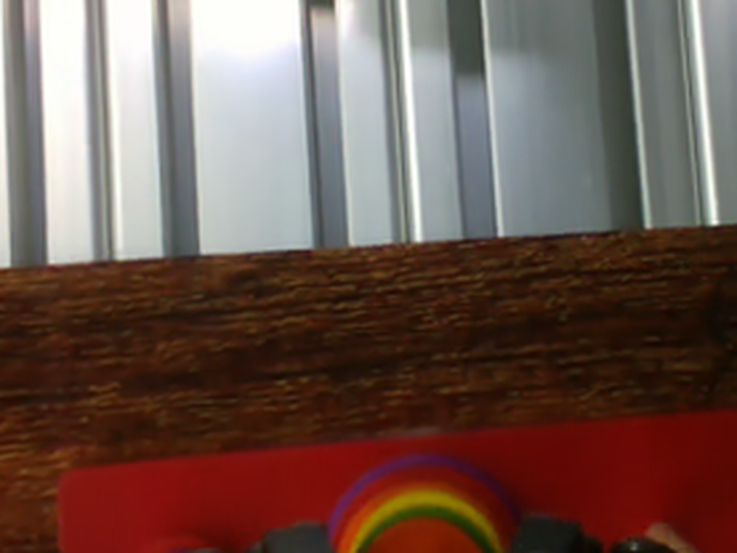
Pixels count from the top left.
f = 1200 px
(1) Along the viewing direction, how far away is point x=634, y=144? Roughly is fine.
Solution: 31 centimeters
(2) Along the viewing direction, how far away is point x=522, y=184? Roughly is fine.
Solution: 31 centimeters
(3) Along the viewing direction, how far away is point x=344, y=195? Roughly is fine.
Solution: 32 centimeters
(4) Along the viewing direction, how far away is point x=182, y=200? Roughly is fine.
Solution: 32 centimeters
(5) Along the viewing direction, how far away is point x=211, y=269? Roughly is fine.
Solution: 31 centimeters
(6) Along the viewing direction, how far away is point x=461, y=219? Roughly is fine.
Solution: 31 centimeters
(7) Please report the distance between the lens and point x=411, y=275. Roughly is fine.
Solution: 31 centimeters
